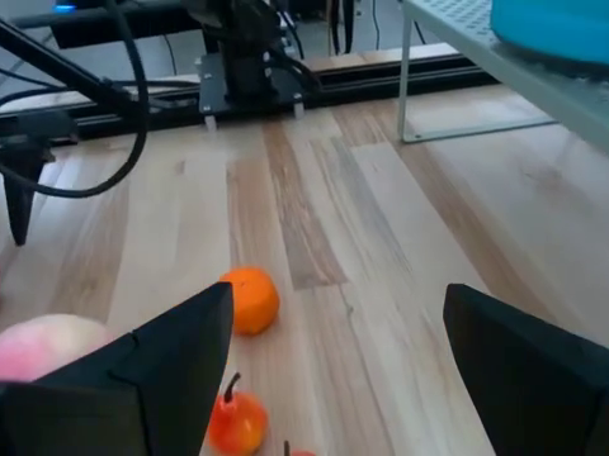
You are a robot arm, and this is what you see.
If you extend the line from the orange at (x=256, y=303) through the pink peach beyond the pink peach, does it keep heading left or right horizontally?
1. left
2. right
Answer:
1. left
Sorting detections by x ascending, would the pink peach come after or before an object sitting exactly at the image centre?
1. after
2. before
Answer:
2. before
